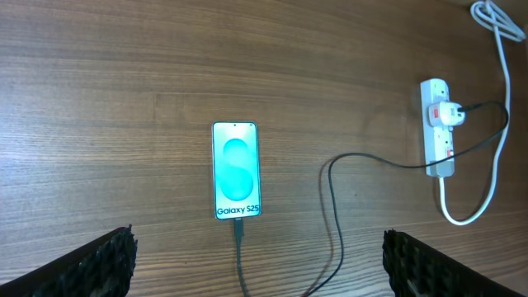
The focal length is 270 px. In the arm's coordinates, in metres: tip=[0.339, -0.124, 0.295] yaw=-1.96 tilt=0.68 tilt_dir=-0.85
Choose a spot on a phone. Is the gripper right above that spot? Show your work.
Phone: at (235, 137)
Where the gripper would land: (189, 200)
Error right in the image ≈ 0.063 m
Error up in the image ≈ 0.096 m
Image right, in the arm's axes = (cos(yaw), sin(yaw)) = (cos(-1.96), sin(-1.96)) = (-0.379, -0.925)
Image up, in the arm's axes = (-sin(yaw), cos(yaw)) = (0.925, -0.379)
Move = error right · image right + error up · image up = 0.063 · (-0.379, -0.925) + 0.096 · (0.925, -0.379) = (0.065, -0.095) m
Goal = tip + move = (0.339, -0.124) + (0.065, -0.095) = (0.404, -0.219) m
Length of the move = √(0.065² + (-0.095)²) = 0.115 m
Lined up (within 0.02 m)? 0.115 ≥ 0.02, so no
